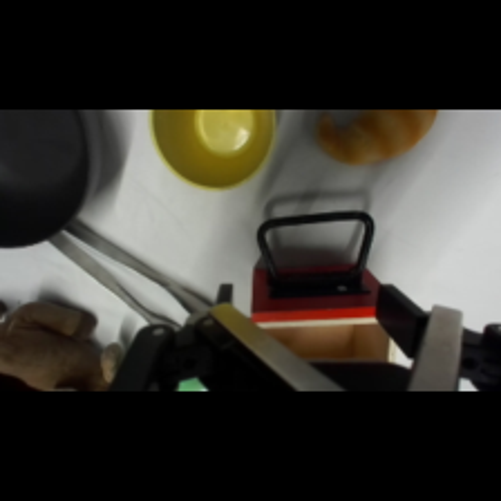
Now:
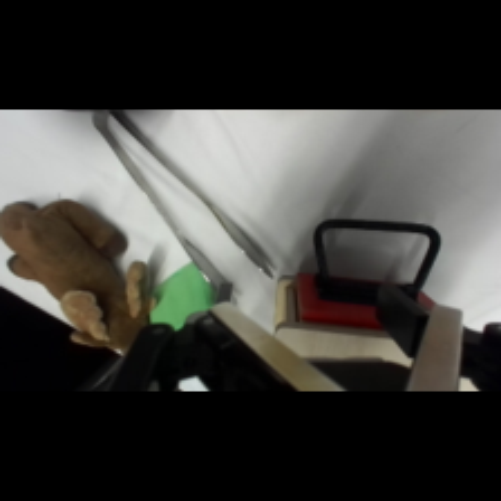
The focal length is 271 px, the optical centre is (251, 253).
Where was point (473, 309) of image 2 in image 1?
hidden
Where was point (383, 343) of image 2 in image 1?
hidden
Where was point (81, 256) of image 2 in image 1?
[55, 353]
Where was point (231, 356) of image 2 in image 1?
on the gripper
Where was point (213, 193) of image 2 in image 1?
[168, 270]
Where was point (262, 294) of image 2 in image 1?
hidden
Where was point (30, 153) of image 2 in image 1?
out of view
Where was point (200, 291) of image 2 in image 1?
hidden
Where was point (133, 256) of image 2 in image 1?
[105, 328]
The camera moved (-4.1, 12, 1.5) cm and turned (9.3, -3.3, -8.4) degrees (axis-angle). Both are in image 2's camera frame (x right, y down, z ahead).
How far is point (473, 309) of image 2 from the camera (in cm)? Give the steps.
Same point in image 1: hidden, so can't triangulate
Depth by eye ≈ 28.8 cm
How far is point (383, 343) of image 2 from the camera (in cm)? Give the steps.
Same point in image 1: hidden, so can't triangulate
Depth by eye ≈ 21.1 cm
